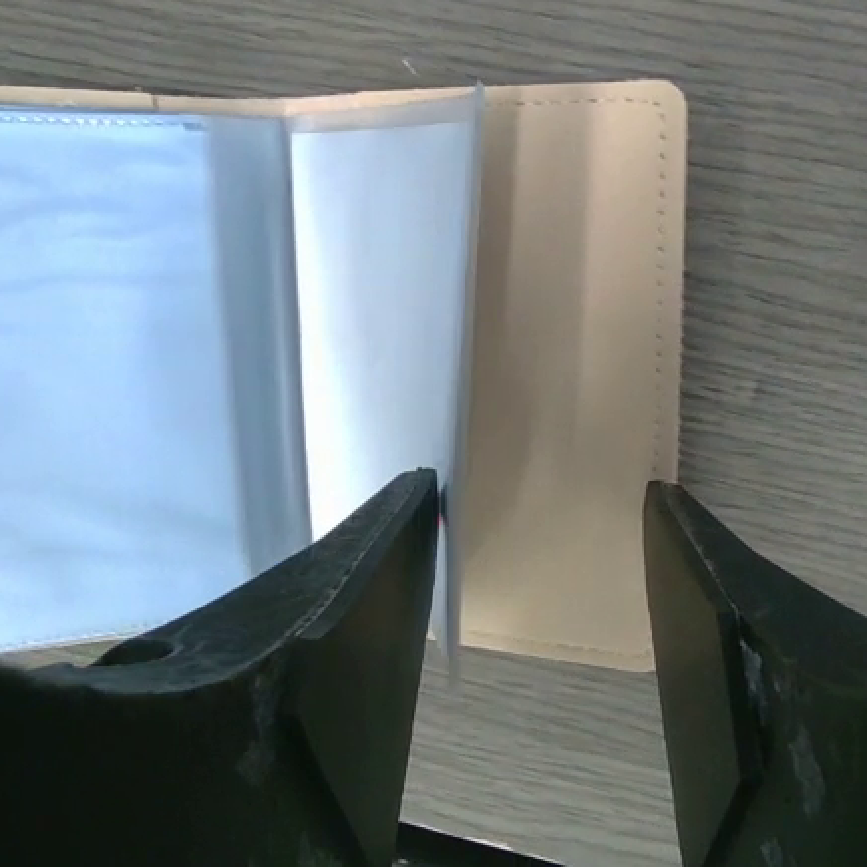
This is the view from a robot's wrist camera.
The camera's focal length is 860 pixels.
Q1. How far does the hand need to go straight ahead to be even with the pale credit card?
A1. ~3.7 centimetres.

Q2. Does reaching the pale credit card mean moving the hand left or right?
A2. Left.

